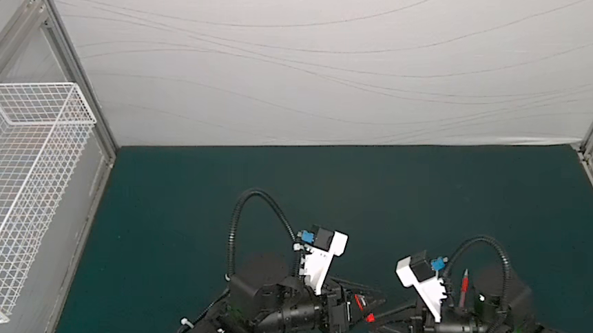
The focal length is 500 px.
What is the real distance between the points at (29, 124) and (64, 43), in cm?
27.1
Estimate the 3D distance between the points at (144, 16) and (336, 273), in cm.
67.3
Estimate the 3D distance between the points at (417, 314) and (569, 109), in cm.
75.7
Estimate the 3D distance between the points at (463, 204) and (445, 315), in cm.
49.2
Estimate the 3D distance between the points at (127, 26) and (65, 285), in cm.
54.9
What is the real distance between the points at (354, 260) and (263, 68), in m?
0.564
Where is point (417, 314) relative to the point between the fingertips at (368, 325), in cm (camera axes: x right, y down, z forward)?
6.4, -2.7, -4.8
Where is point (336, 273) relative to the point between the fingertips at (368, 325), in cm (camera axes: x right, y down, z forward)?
-4.9, -8.6, -5.5
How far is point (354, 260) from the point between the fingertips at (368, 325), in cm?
11.6
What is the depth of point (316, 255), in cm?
70.2
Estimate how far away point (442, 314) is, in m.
0.706
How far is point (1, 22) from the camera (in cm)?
86.9
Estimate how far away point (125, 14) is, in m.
0.990
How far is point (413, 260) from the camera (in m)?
0.697
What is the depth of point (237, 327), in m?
0.646
